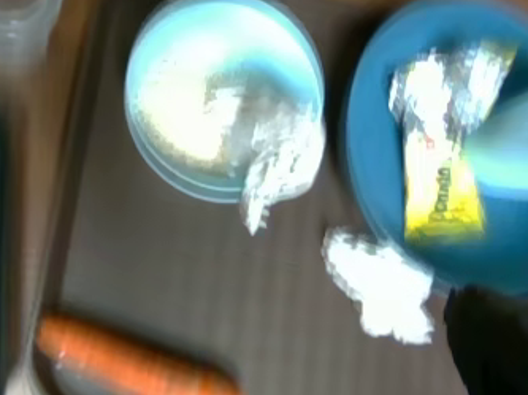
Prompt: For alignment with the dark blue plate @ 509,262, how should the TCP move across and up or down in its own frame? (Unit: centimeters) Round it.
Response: 21 right, 16 down

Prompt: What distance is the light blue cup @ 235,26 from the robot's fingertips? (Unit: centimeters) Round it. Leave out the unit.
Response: 26

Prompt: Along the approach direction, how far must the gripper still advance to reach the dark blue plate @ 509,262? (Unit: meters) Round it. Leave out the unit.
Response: 0.20

